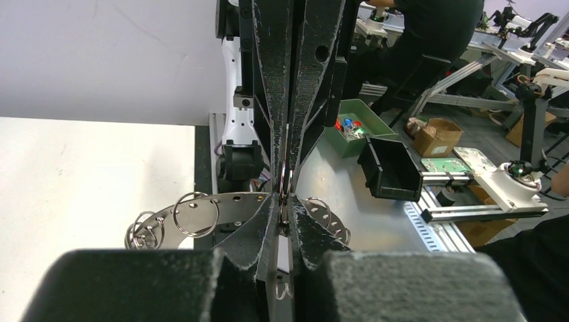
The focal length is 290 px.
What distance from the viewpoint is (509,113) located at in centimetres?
379.2

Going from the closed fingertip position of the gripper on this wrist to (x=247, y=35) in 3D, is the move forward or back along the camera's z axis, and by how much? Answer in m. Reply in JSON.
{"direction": "forward", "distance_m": 0.035}

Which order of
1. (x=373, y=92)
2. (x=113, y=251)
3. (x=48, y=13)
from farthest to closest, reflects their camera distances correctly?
(x=373, y=92)
(x=48, y=13)
(x=113, y=251)

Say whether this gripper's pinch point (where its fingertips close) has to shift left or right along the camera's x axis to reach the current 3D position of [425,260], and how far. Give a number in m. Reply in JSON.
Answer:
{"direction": "right", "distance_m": 0.017}

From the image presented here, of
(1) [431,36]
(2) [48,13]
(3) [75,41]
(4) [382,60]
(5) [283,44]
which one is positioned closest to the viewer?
(5) [283,44]

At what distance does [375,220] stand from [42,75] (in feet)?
2.785

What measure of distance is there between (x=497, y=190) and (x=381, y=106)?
4.504 ft

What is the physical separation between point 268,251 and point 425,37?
1.879m

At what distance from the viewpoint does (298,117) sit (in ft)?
0.507

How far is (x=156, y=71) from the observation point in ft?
2.399

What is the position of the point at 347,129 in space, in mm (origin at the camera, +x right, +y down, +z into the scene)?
(189, -110, 935)

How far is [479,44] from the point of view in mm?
2744

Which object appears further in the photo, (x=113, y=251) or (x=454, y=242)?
(x=454, y=242)

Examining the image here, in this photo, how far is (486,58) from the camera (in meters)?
2.992

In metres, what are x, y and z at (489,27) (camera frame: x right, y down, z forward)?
(2.316, -1.567, 3.307)

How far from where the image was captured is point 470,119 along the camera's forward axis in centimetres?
367.6

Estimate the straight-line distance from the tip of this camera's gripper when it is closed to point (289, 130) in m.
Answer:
0.037

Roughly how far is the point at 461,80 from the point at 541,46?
2.336 ft

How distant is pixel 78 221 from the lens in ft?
1.683

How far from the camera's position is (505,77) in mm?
3621

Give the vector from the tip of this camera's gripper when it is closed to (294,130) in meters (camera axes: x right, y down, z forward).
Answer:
(0.005, -0.036, 0.004)

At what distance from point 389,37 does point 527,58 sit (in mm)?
1482

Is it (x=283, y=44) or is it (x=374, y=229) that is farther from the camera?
(x=374, y=229)

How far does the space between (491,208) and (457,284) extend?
3.082ft

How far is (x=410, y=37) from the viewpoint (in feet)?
5.502

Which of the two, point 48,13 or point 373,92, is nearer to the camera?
point 48,13

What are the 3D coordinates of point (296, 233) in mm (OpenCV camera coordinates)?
(3, 22, 92)
